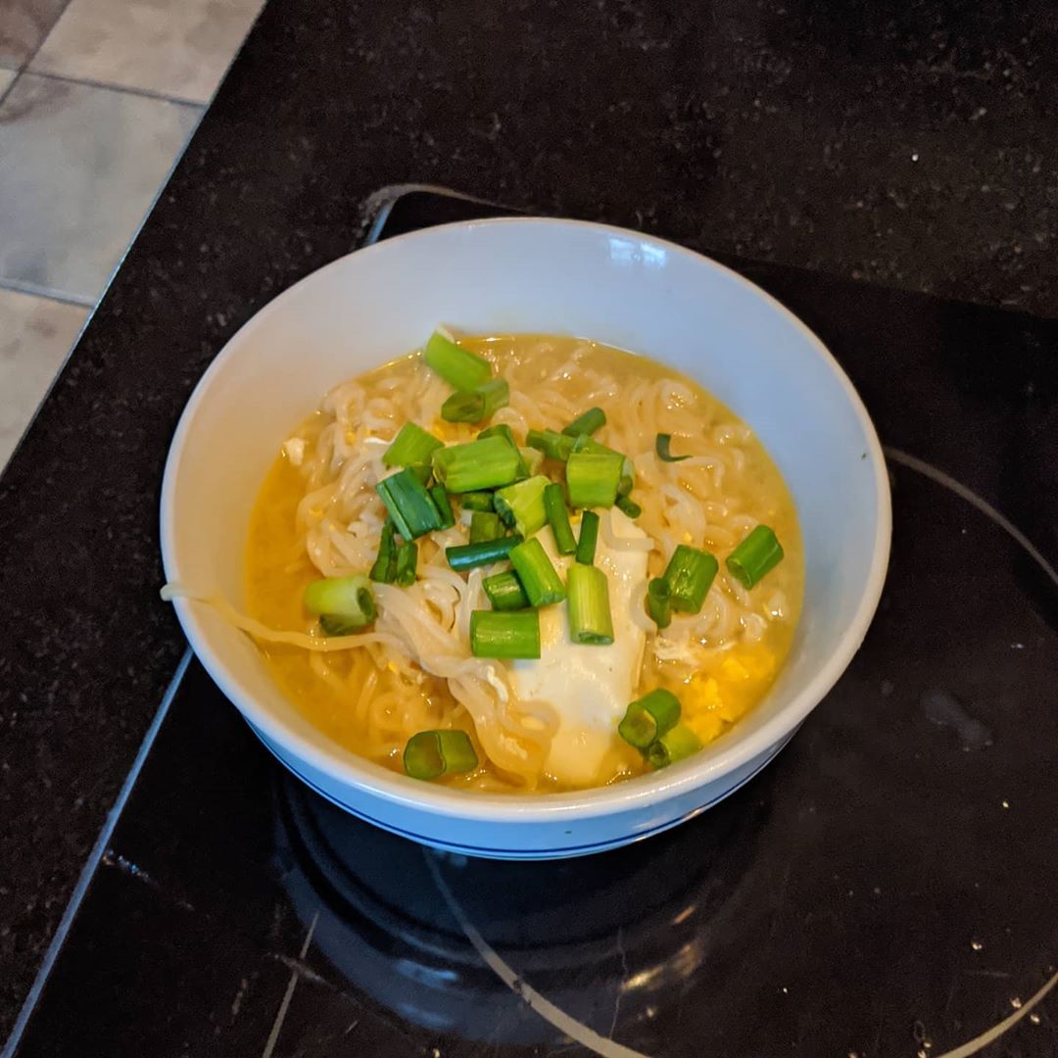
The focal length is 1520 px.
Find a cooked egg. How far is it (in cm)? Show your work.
Location: (590, 668)
Endpoints: (564, 782), (619, 511)
Size in pixels = √((619 − 564)² + (782 − 511)²) = 277 px
True size ≈ 6.1 cm
Depth = focal length × true size / size in pixels = 1520 × 6.1 / 277 = 33.5 cm
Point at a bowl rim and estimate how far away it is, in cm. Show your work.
Location: (529, 803)
Endpoints: (169, 576), (868, 618)
Size in pixels = √((868 − 169)² + (618 − 576)²) = 700 px
True size ≈ 13.8 cm
Depth = focal length × true size / size in pixels = 1520 × 13.8 / 700 = 30.0 cm
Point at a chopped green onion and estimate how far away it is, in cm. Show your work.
Location: (476, 464)
Endpoints: (434, 471), (518, 459)
Size in pixels = √((518 − 434)² + (471 − 459)²) = 85 px
True size ≈ 2.0 cm
Depth = focal length × true size / size in pixels = 1520 × 2.0 / 85 = 35.8 cm
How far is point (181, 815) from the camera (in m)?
0.339
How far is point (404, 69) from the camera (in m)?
0.466
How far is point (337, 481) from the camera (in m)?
0.377
